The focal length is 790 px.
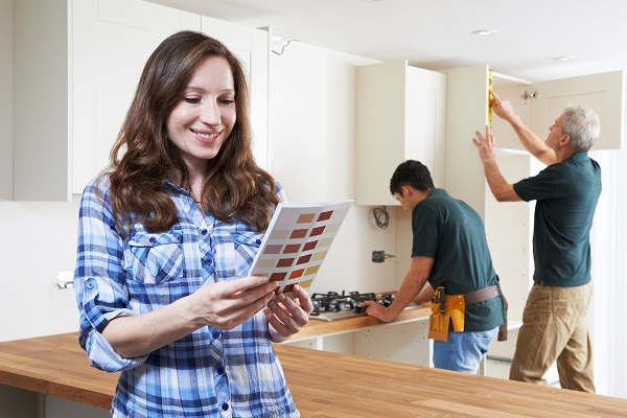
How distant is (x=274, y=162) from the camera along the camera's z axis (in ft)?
14.5

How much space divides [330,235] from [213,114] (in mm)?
307

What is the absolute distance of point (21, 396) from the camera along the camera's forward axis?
270 cm

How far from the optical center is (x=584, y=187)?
3.93 meters

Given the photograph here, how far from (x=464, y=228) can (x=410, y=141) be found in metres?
1.12

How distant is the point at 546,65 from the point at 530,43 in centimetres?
74

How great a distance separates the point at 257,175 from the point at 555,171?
270cm

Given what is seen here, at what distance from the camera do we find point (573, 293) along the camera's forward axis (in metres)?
3.91

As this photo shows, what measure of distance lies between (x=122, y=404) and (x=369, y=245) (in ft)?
12.3

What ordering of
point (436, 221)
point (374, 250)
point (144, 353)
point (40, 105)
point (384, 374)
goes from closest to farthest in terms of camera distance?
1. point (144, 353)
2. point (384, 374)
3. point (40, 105)
4. point (436, 221)
5. point (374, 250)

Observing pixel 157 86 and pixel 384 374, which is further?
pixel 384 374

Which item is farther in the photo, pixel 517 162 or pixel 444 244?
pixel 517 162

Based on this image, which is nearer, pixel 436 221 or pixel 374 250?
pixel 436 221

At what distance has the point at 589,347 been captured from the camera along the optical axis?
411 centimetres

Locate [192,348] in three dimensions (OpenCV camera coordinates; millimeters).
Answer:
(-214, 247, 1401)

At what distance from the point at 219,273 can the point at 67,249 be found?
2.22 metres

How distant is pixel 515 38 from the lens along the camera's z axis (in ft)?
14.2

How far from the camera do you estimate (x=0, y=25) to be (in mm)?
3201

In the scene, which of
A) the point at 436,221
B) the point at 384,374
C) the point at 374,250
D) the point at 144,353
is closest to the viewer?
the point at 144,353

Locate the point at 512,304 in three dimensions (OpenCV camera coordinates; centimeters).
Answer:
(136, 65, 539)

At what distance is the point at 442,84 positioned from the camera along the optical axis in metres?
4.97

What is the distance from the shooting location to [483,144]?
4.41 metres

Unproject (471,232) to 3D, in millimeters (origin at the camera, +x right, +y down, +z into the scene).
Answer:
(747, 111, 3734)
